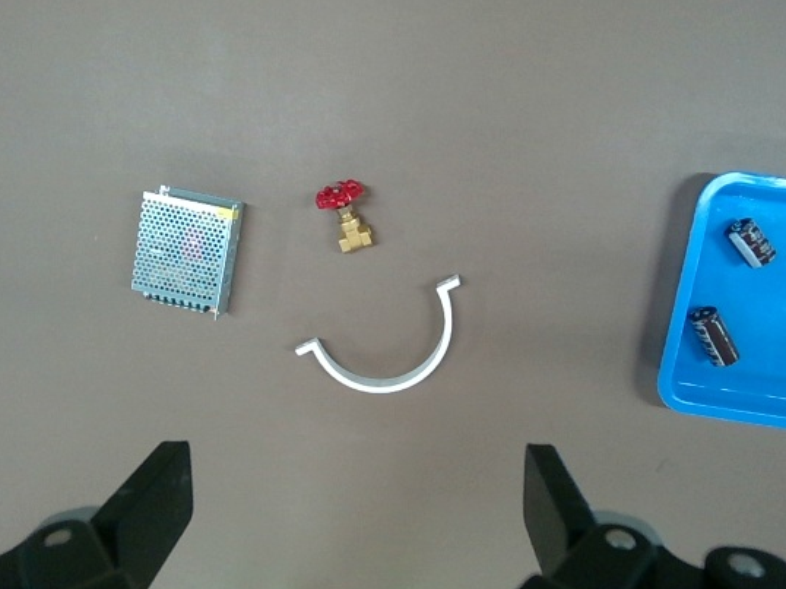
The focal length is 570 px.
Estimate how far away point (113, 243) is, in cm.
65.0
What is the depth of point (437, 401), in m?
0.658
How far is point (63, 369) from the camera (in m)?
0.676
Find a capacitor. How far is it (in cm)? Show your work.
Location: (707, 326)
Opposite edges: (700, 308), (728, 364)
Span in pixels = √((728 - 700)² + (364 - 308)²) = 63 px
Actual span ≈ 6.6 cm
Distance = focal length × actual span / span in pixels = 570 × 6.6 / 63 = 59.7 cm
